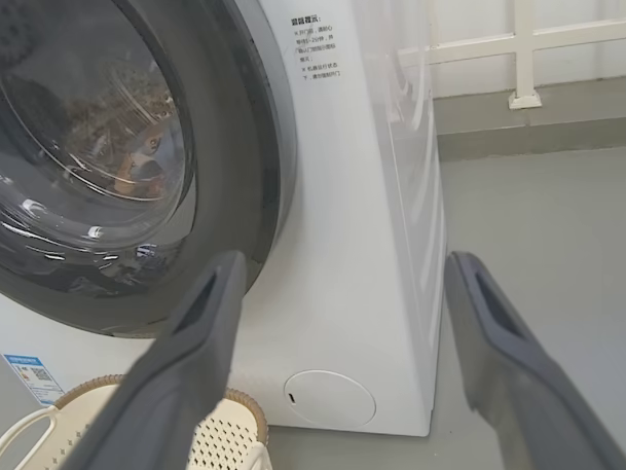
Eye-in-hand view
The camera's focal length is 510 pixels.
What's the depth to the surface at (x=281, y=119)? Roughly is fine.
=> 35 cm
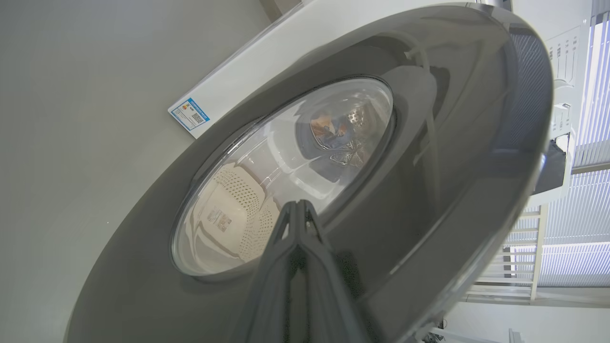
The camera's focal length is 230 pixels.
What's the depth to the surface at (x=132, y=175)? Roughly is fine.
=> 53 cm
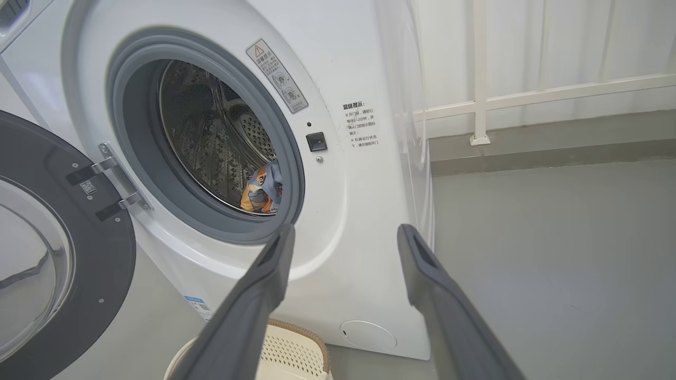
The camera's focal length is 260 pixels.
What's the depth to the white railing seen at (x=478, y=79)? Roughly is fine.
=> 91 cm
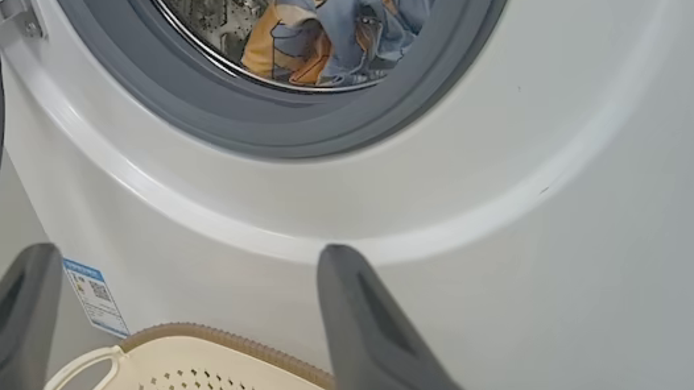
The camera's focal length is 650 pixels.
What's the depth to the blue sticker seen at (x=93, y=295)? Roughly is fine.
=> 65 cm
